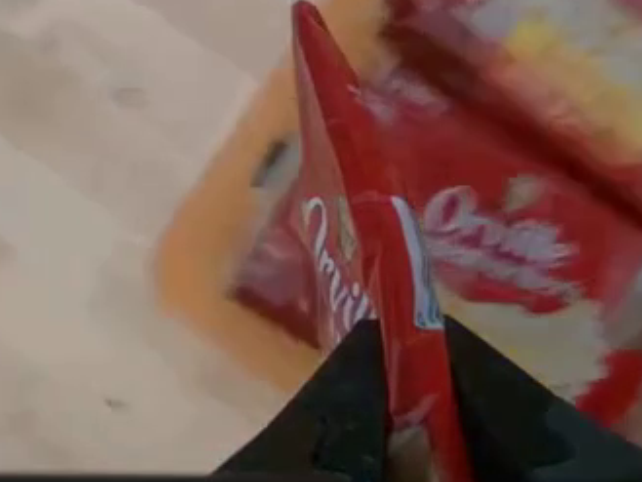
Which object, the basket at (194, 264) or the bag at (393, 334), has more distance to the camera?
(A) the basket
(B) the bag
(A)
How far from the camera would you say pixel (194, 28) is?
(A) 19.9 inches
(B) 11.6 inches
(B)
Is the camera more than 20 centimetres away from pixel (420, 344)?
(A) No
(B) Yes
(A)
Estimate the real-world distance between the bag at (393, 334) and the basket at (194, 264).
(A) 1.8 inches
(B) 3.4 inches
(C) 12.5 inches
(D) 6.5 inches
(D)
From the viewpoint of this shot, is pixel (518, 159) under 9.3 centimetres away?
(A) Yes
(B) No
(B)
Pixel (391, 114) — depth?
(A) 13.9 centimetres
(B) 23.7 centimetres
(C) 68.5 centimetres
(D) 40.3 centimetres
(B)
